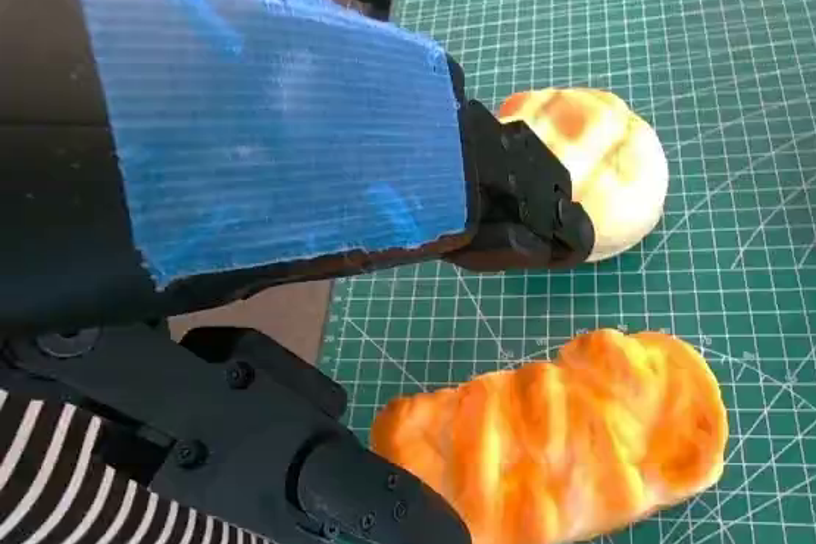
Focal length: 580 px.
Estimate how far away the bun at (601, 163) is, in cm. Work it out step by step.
Physical size ≈ 6.8 cm
Endpoints: (554, 88), (645, 234)
Size in the image = √((645 − 554)² + (234 − 88)²) = 172 px
Distance from the camera = focal length × physical size / size in the image = 580 × 6.8 / 172 = 22.9 cm
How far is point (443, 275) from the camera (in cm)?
25.1
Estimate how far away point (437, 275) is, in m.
0.25
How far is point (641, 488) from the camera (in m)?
0.15
